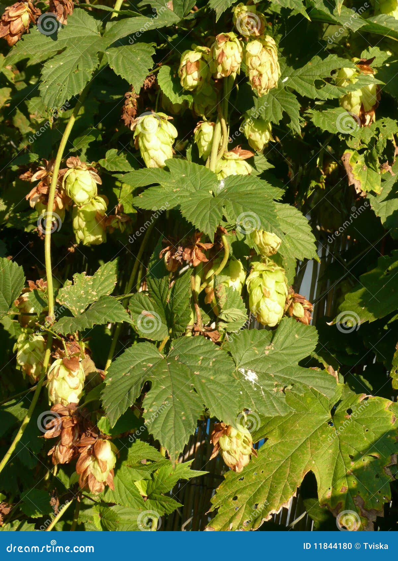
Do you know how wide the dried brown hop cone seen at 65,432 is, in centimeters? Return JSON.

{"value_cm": 2}

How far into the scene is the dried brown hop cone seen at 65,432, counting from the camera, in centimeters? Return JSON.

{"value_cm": 45}

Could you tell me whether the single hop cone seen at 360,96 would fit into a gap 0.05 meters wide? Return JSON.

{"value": true}

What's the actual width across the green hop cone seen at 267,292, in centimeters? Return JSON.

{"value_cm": 2}

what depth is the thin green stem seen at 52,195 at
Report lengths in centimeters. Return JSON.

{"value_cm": 50}

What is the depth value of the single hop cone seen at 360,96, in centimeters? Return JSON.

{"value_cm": 53}

